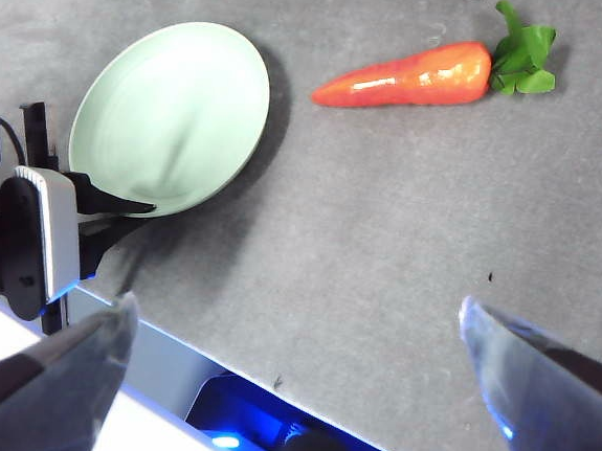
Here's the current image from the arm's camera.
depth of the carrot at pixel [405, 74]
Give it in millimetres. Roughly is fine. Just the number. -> 348
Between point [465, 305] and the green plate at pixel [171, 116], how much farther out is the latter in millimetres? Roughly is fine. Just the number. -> 135
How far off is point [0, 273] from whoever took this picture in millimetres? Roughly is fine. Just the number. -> 274
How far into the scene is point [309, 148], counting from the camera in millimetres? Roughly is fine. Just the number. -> 390
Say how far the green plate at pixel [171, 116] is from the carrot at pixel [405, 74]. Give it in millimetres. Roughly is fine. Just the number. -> 225
